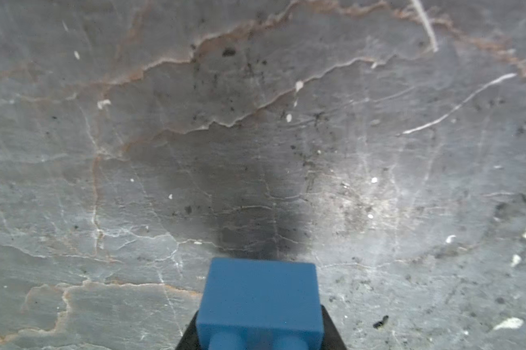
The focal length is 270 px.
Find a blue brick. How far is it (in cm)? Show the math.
Pixel: (258, 321)
Endpoints: (199, 339), (320, 346)
Size in pixels = sqrt((320 - 199)^2 + (346 - 339)^2) = 121 px
Actual size ≈ 3.1 cm
Distance from the camera = focal length * actual size / size in pixels = 270 * 3.1 / 121 = 6.9 cm
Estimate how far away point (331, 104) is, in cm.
8.5
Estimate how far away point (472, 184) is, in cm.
9.5
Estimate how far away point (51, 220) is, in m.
0.111
